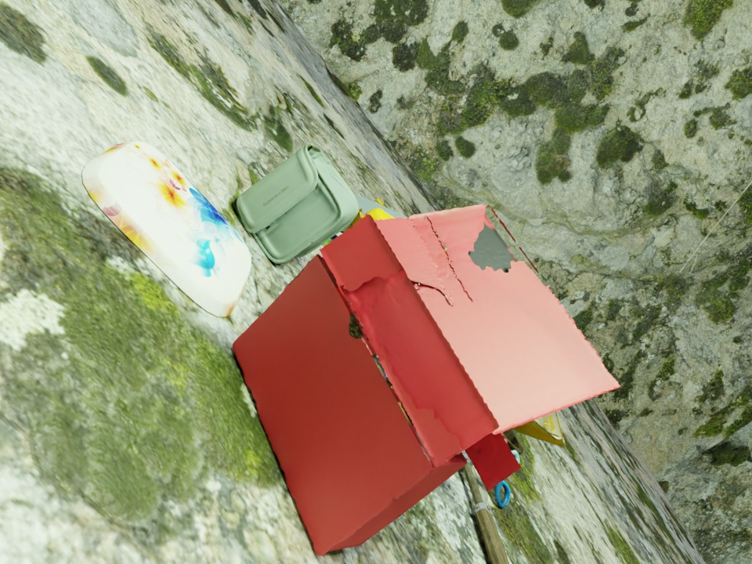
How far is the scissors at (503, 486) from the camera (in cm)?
99.5
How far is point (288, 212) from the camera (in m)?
0.840
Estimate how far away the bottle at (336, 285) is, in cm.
97.0
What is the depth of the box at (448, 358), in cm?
58.0
